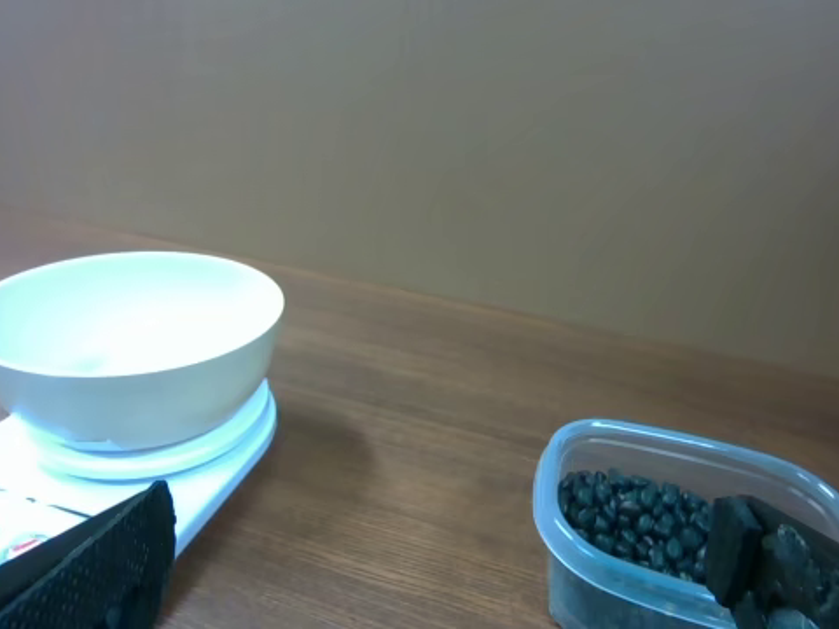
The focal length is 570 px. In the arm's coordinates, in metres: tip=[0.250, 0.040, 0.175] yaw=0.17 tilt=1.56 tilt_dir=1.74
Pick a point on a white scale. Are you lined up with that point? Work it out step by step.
White scale: at (11, 488)
Spot straight below the gripper: below the picture
Gap right in the picture ≈ -0.216 m
Gap up in the picture ≈ 0.158 m
Picture right, in the arm's axes = (cos(yaw), sin(yaw)) = (cos(0.17), sin(0.17)) = (0.986, 0.169)
Picture up, in the arm's axes = (-sin(yaw), cos(yaw)) = (-0.169, 0.986)
Move = gap right · picture right + gap up · picture up = -0.216 · (0.986, 0.169) + 0.158 · (-0.169, 0.986) = (-0.240, 0.119) m
New position = tip + move = (0.250, 0.040) + (-0.240, 0.119) = (0.010, 0.159) m
Distance to move = √((-0.240)² + 0.119²) = 0.268 m
Lined up (within 0.02 m)? 0.268 ≥ 0.02, so no
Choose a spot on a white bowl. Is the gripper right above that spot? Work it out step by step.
White bowl: at (119, 339)
Spot straight below the gripper: below the picture
Gap right in the picture ≈ -0.217 m
Gap up in the picture ≈ 0.275 m
Picture right, in the arm's axes = (cos(yaw), sin(yaw)) = (cos(0.17), sin(0.17)) = (0.986, 0.169)
Picture up, in the arm's axes = (-sin(yaw), cos(yaw)) = (-0.169, 0.986)
Move = gap right · picture right + gap up · picture up = -0.217 · (0.986, 0.169) + 0.275 · (-0.169, 0.986) = (-0.260, 0.234) m
New position = tip + move = (0.250, 0.040) + (-0.260, 0.234) = (-0.010, 0.274) m
Distance to move = √((-0.260)² + 0.234²) = 0.350 m
Lined up (within 0.02 m)? 0.350 ≥ 0.02, so no
